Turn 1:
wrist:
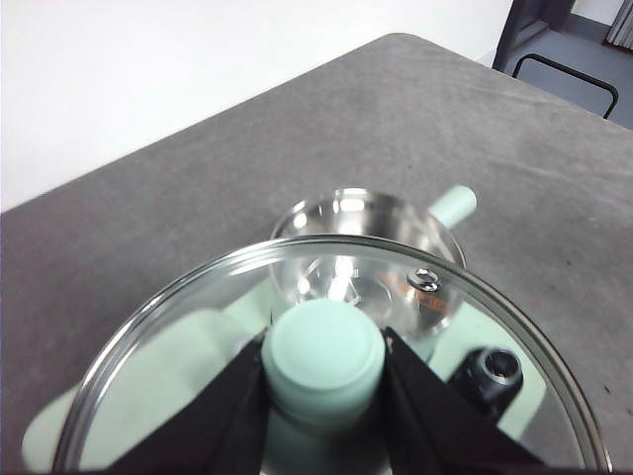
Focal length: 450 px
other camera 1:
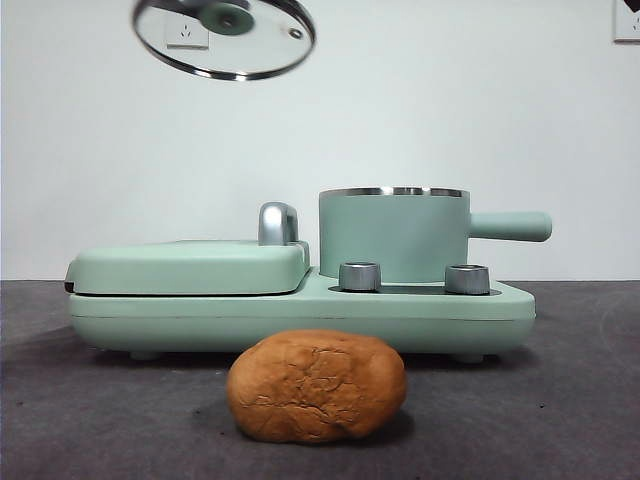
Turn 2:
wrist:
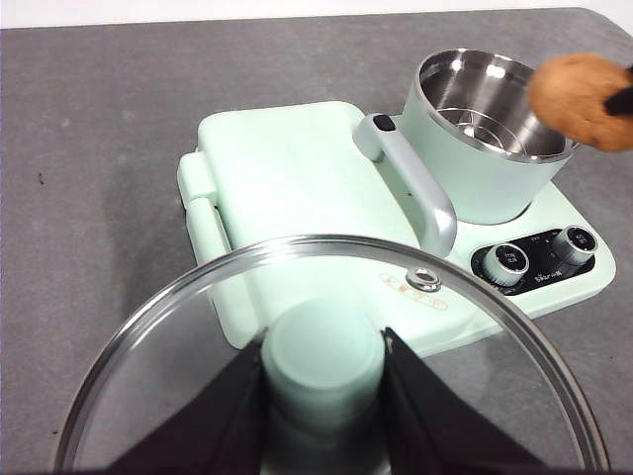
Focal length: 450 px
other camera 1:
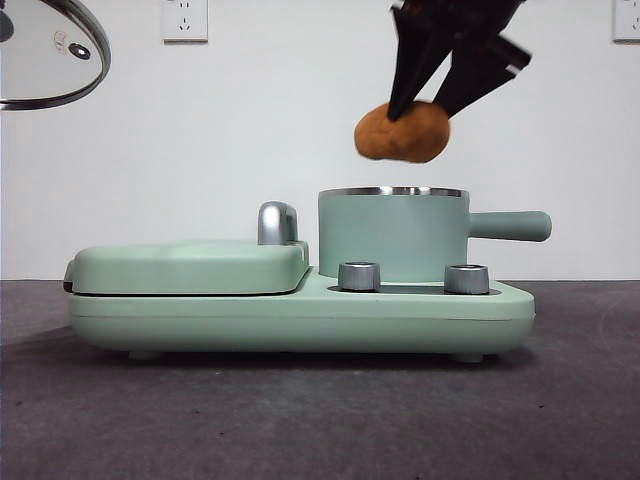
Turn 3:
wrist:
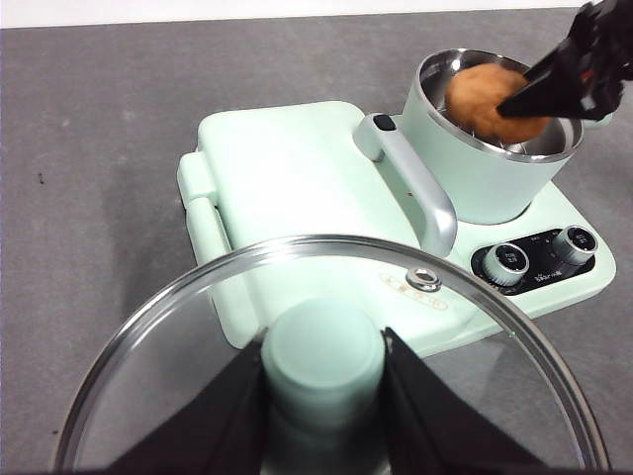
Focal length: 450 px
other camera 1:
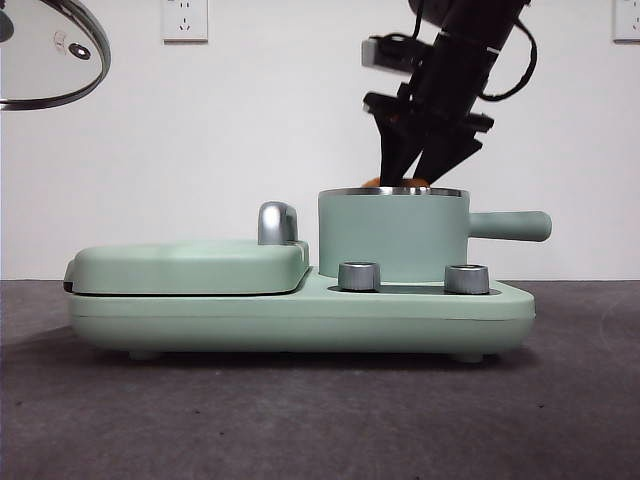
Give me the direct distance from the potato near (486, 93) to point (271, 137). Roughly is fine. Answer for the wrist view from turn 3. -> 195 millimeters
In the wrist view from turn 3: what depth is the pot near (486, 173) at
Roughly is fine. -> 376 millimeters
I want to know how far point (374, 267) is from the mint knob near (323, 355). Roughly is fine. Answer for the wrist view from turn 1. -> 94 millimeters
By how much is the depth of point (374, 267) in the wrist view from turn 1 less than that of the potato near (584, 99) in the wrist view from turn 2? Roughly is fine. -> 109 millimeters
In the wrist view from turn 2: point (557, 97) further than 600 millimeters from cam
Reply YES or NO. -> NO
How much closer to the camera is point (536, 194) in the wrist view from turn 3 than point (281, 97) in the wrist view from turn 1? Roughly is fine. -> 328 millimeters
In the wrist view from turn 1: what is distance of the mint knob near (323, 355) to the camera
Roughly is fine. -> 104 millimeters
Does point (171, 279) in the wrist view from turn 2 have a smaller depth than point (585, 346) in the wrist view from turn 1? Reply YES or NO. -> YES
